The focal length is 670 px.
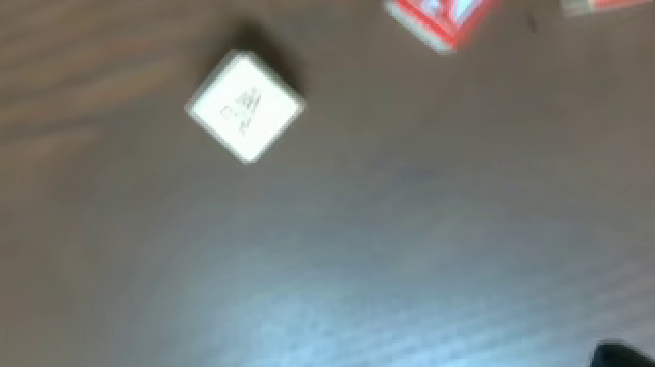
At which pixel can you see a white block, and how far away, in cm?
(245, 105), 24.3 cm

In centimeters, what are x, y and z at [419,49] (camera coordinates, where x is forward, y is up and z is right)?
(26.9, 5.4, 3.6)

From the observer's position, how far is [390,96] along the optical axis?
10.71 inches

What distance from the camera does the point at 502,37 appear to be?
268 mm

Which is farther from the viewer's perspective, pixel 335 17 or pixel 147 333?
pixel 147 333

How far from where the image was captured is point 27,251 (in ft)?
0.934

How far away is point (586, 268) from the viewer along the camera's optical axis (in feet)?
0.926

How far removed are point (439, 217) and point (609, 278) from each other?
72 millimetres

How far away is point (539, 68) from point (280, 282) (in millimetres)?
137

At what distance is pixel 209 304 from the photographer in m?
0.287

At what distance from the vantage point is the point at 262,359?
29.1 centimetres

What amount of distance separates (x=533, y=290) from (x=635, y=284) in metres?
0.040

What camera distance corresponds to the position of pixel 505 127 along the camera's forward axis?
27.3cm

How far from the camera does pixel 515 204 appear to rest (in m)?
0.278

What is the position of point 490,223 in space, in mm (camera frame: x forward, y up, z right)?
(280, -16, 66)

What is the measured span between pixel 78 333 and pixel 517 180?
19.9 cm
